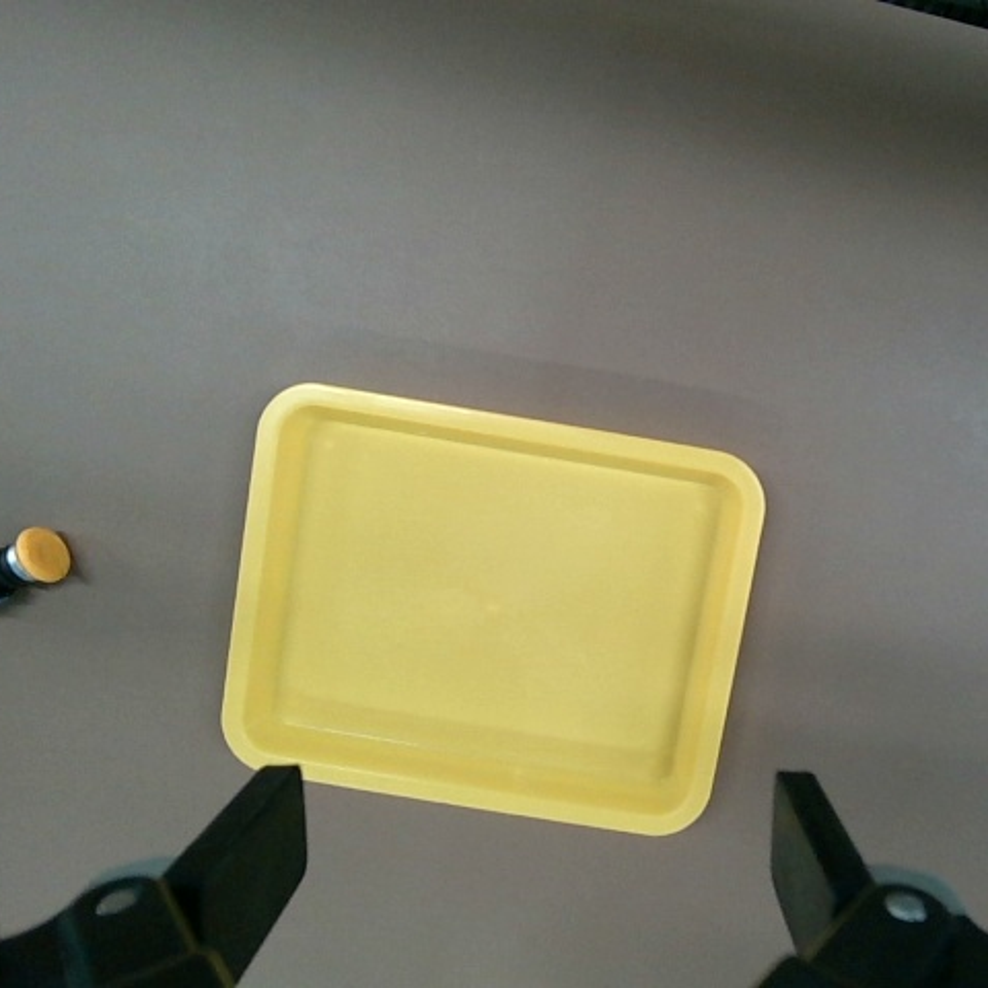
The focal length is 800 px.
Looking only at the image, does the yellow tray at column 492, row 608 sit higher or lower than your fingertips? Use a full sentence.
The yellow tray at column 492, row 608 is higher in the image.
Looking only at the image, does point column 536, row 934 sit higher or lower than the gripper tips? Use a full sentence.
Point column 536, row 934 is lower in the image.
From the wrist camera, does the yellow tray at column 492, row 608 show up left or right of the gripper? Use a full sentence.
Relative to my fingers, the yellow tray at column 492, row 608 is on my left.
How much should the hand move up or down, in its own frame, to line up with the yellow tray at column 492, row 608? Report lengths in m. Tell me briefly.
Move 0.062 m down.
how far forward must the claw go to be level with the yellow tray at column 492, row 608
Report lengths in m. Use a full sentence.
The forward offset of the yellow tray at column 492, row 608 from the gripper's fingertips along the gripper's axis is 0.383 m.
